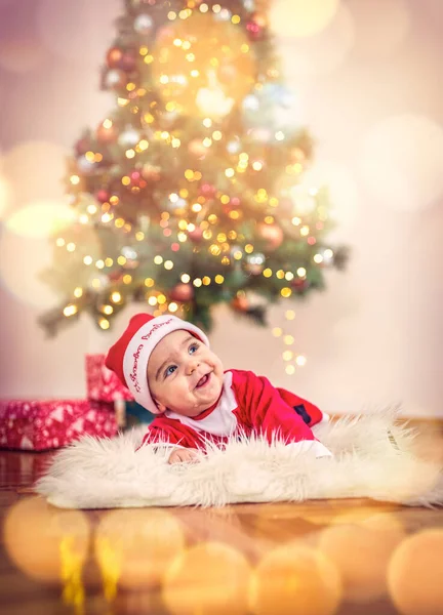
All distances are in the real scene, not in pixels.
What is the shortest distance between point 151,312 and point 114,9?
58.8 inches

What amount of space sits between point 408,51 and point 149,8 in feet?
4.03

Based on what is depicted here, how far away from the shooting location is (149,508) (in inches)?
48.9

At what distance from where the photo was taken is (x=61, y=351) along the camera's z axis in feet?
11.2

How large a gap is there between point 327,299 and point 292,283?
444 mm

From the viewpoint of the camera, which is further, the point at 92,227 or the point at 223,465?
the point at 92,227

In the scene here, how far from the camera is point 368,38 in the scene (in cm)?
343

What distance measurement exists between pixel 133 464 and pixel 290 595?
641 mm

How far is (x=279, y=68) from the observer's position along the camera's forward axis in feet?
10.3

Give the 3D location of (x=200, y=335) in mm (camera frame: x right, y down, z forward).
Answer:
(-49, 66, 1680)

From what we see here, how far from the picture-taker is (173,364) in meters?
1.57

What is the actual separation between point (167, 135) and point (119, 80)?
0.32 metres

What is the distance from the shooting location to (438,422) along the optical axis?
3.09 m

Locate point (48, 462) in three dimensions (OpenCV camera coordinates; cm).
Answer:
(-47, 42, 193)

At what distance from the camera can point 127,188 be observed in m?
3.00

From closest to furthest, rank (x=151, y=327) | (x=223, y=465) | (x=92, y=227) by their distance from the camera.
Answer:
(x=223, y=465), (x=151, y=327), (x=92, y=227)

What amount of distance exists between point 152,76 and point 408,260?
1429mm

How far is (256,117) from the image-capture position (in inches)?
118

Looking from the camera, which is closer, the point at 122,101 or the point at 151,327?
the point at 151,327

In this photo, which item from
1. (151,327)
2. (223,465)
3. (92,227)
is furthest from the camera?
(92,227)

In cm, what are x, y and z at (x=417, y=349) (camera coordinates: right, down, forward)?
(91, 19, 330)

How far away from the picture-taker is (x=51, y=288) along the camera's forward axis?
315cm

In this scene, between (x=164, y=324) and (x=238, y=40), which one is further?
(x=238, y=40)
